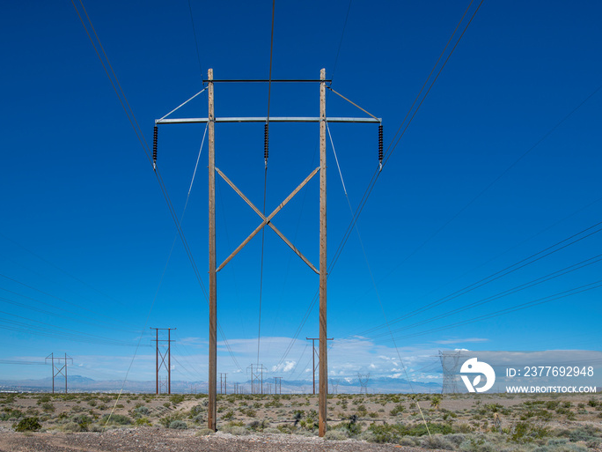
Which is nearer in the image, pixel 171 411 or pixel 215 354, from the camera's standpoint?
pixel 215 354

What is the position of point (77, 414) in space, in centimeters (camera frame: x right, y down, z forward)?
(-1923, 1615, 4140)

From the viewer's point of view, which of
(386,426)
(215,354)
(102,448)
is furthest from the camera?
(386,426)

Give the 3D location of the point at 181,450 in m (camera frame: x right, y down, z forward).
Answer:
(-3.26, 6.14, 13.19)

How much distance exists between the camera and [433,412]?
44.8 metres

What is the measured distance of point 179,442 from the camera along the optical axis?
47.6ft

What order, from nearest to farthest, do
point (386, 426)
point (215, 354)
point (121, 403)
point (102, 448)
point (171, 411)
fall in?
1. point (102, 448)
2. point (215, 354)
3. point (386, 426)
4. point (171, 411)
5. point (121, 403)

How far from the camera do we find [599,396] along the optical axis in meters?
64.8

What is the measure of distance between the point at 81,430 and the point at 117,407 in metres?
36.2

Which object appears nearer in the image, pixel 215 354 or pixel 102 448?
pixel 102 448

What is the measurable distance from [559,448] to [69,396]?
249 ft

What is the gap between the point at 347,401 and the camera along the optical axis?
207 feet

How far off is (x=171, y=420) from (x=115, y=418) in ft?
13.5

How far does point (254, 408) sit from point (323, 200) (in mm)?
35542

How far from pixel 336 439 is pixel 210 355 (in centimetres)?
577

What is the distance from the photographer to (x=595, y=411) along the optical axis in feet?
142

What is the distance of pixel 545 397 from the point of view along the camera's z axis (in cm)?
7087

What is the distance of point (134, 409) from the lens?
46224 mm

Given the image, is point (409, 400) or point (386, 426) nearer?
point (386, 426)

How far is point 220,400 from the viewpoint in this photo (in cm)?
6166

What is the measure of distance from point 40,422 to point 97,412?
12.6m

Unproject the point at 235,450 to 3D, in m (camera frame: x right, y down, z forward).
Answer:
(-1.86, 6.38, 13.69)

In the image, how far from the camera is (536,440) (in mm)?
23472
